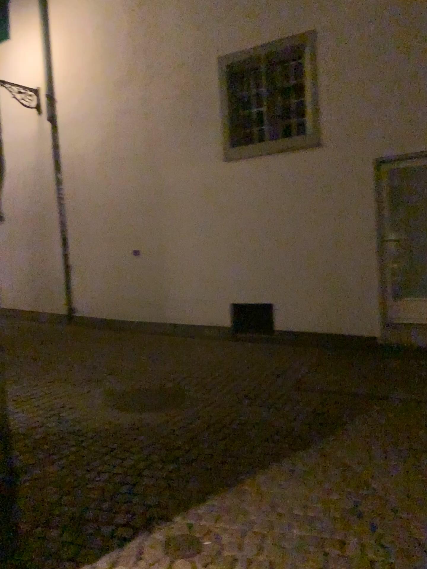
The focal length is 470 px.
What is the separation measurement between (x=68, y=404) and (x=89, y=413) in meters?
0.29

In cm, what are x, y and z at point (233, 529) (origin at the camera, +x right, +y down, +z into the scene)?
(11, 127, 239)

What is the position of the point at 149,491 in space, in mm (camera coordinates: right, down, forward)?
(-372, 1247, 2770)

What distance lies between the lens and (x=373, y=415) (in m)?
3.76

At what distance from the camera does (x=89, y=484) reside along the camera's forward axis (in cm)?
285

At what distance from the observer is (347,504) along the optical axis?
8.48 ft

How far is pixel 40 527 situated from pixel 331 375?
3.08 metres

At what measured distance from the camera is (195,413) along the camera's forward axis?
4.01 meters

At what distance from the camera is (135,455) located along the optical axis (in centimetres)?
322

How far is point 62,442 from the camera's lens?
3.43 metres

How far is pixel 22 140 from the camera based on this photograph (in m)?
2.73

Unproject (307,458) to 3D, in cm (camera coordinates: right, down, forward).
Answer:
(63, 119, 315)

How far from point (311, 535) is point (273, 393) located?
2.09m

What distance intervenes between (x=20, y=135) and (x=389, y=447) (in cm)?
310

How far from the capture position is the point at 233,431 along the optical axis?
142 inches

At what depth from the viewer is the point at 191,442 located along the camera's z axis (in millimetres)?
3430
